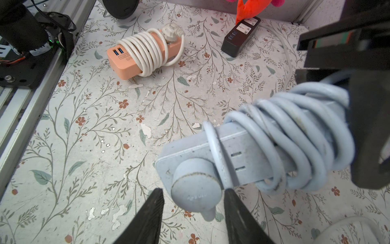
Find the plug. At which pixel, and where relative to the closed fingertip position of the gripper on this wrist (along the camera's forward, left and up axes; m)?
(196,185), offset (-0.006, -0.001, 0.010)

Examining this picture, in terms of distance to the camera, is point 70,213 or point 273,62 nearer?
point 70,213

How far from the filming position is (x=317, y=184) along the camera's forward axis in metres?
0.092

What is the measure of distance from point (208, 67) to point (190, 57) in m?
0.053

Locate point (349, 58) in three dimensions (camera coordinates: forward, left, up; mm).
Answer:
(80, -92, 34)

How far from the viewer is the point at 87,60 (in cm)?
30.5

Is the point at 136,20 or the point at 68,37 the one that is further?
the point at 136,20

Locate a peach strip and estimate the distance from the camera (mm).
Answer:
(124, 61), 253 mm

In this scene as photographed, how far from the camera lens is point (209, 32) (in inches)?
16.00

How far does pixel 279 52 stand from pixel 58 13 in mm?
594

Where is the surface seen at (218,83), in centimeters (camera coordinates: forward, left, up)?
(33.5, -6.2, 8.2)

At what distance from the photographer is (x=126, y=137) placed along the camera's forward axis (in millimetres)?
252

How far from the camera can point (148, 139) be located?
0.843 feet

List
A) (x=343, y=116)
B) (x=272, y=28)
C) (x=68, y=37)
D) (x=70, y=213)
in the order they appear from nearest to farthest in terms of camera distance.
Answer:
(x=343, y=116) < (x=70, y=213) < (x=68, y=37) < (x=272, y=28)

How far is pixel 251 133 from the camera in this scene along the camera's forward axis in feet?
0.305

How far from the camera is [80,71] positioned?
0.291 m

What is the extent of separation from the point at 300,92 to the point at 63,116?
13.95 inches

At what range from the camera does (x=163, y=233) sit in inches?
8.11

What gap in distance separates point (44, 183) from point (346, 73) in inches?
14.50

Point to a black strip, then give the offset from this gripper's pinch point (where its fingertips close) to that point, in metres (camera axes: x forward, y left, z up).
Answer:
[238, 40], offset (0.267, -0.119, 0.247)

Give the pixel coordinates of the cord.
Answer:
(284,126)
